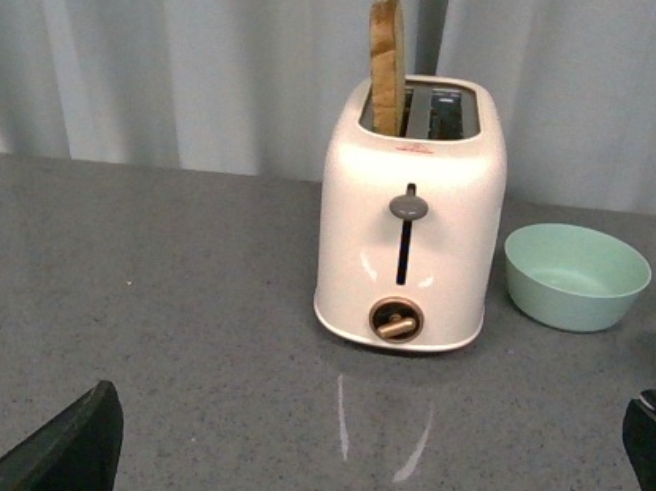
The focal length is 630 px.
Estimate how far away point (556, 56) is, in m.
0.66
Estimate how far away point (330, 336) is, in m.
0.51
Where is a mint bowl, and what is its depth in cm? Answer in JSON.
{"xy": [574, 276], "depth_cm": 59.3}
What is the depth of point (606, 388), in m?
0.47
